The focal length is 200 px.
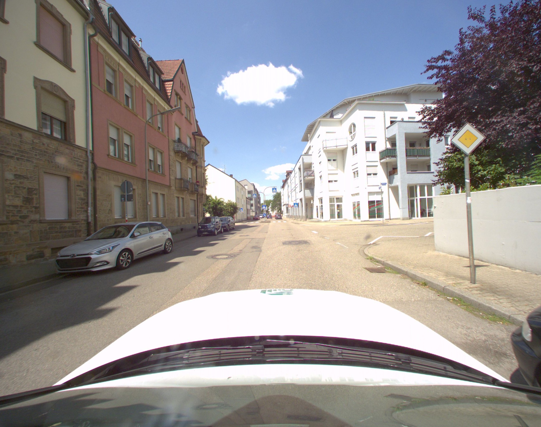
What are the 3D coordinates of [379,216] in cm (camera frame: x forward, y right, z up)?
(2345, 1221, -50)

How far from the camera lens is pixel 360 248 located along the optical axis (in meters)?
8.04

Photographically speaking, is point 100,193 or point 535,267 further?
point 100,193

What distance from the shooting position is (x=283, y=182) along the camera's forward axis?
250ft

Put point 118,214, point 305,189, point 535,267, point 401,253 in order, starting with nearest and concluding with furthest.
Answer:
point 535,267 < point 401,253 < point 118,214 < point 305,189

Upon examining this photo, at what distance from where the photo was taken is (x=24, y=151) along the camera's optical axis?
23.4 ft

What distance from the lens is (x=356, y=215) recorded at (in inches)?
1098

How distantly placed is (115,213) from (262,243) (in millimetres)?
8535

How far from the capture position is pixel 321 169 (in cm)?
2730

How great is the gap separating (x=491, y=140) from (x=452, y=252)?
11.0 feet

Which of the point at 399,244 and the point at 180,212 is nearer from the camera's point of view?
the point at 399,244

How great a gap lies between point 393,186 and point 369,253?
20.1 m

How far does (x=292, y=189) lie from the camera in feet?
151

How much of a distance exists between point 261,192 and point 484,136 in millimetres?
40218

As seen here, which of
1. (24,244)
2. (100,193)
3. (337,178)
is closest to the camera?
(24,244)

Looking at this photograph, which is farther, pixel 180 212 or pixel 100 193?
pixel 180 212

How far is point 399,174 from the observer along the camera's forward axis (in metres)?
21.8

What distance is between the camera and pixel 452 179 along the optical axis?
718cm

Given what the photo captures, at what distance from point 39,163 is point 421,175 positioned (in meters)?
28.5

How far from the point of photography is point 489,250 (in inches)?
187

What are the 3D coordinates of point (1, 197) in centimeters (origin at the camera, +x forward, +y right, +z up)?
(649, -875, 47)

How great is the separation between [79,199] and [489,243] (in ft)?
47.7

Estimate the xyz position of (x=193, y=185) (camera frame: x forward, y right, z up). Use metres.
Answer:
(20.86, -8.37, 2.74)
